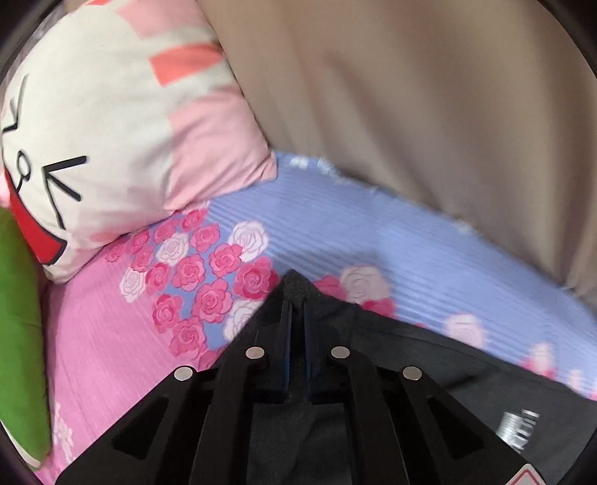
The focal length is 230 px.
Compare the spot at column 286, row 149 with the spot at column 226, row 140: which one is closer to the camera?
the spot at column 226, row 140

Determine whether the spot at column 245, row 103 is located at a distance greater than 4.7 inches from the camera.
yes

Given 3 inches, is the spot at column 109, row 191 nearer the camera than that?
no

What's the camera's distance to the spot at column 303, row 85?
6.4 inches

